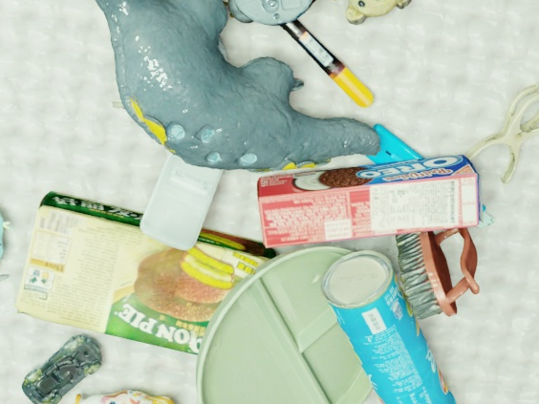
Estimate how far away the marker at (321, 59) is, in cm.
84.5
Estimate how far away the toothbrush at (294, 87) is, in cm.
84.8
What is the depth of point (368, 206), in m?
0.817
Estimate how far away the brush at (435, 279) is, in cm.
82.6
